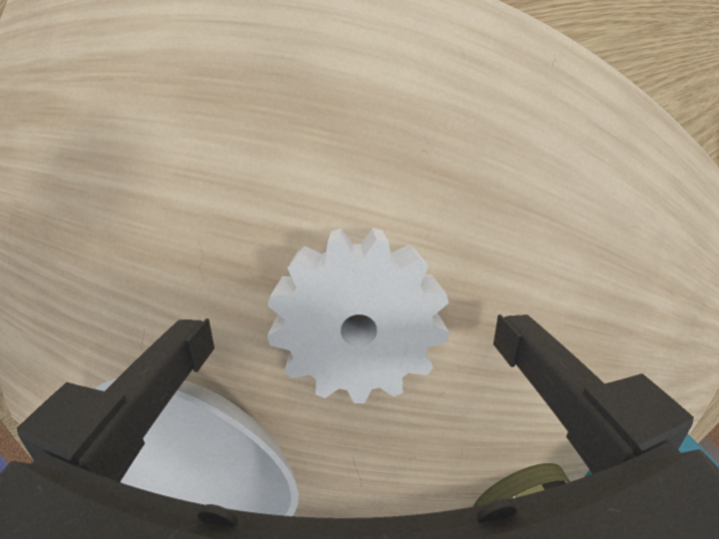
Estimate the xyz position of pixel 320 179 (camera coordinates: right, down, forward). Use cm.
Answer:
(-1.3, -2.9, 10.2)

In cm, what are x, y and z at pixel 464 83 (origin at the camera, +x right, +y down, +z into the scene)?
(3.5, -6.2, 9.4)

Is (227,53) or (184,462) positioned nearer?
(227,53)

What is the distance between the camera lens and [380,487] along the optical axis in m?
0.145

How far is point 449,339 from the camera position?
120 mm

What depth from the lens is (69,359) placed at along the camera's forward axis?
0.395 ft

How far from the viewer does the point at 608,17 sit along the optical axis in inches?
3.30

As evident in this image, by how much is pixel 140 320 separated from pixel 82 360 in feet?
0.182

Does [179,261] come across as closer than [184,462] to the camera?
Yes

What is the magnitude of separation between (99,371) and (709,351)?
0.385 meters

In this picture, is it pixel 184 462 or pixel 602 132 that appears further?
pixel 184 462

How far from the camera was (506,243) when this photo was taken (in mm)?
110

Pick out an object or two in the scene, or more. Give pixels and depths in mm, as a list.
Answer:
- gear [348,294]: 94 mm
- bowl [213,456]: 132 mm

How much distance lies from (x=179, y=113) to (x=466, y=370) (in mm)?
146

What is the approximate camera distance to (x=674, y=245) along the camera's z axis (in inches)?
4.41

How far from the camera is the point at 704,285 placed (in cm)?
12.0

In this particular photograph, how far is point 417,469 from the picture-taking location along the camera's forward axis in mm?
141

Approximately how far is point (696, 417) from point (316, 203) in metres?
0.352
